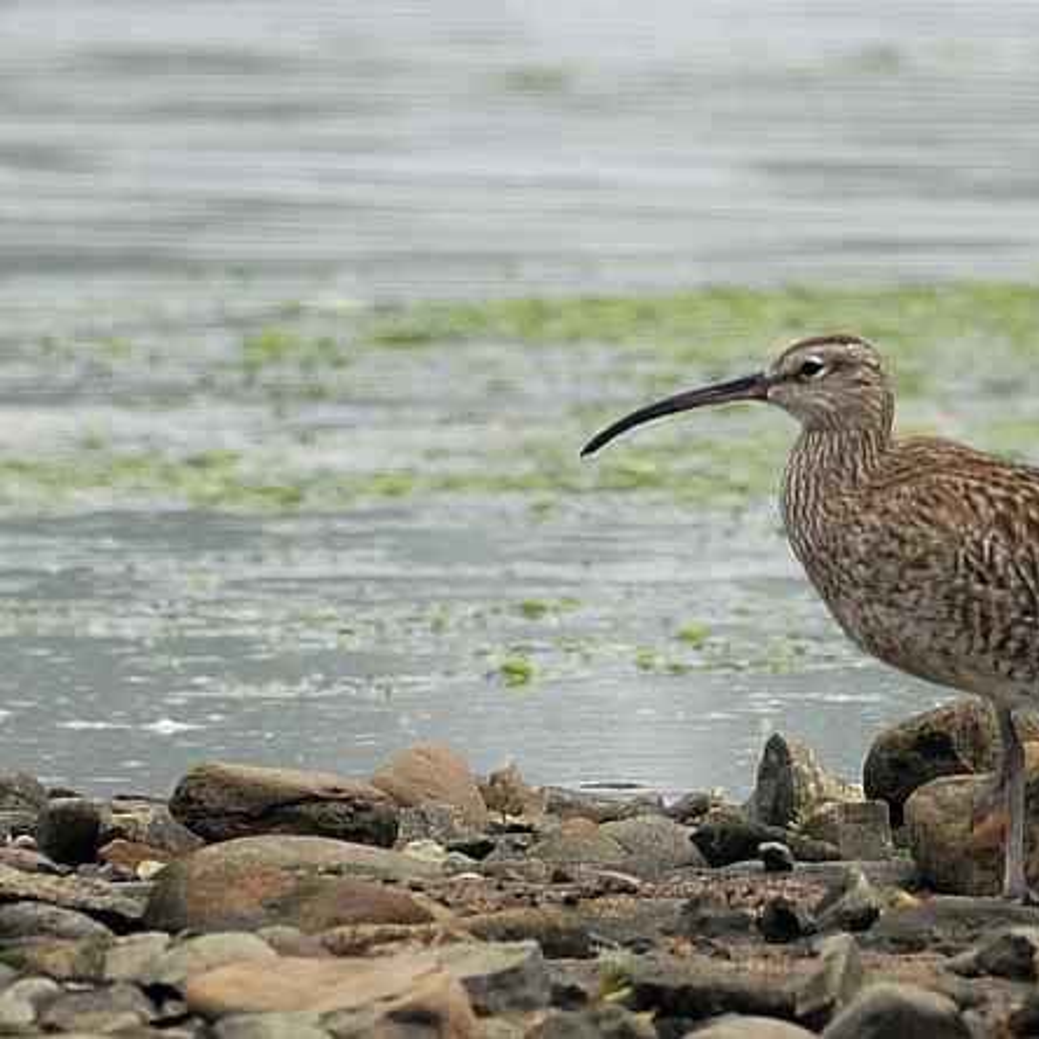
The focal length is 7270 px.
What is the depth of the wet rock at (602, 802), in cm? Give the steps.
Edge pixels: (543, 804), (663, 807)
Actual size ~ 32.2 cm
Size in the image = sqrt((663 - 543)**2 + (807 - 804)**2) = 120 px
Distance = focal length * actual size / size in the image = 7270 * 32.2 / 120 = 1950.8 cm
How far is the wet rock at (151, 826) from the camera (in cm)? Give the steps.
Edge pixels: (103, 843), (202, 843)
Actual size ~ 24.0 cm
Size in the image = 202 - 103 = 99 px
Distance = focal length * actual size / size in the image = 7270 * 24.0 / 99 = 1762.4 cm
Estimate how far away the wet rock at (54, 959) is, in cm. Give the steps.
Edge pixels: (0, 955), (104, 962)
Actual size ~ 20.1 cm
Size in the image = sqrt((104 - 0)**2 + (962 - 955)**2) = 104 px
Distance = focal length * actual size / size in the image = 7270 * 20.1 / 104 = 1405.1 cm
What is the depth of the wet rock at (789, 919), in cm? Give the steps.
Edge pixels: (756, 924), (814, 924)
Actual size ~ 12.1 cm
Size in the image = 814 - 756 = 58 px
Distance = focal length * actual size / size in the image = 7270 * 12.1 / 58 = 1516.7 cm
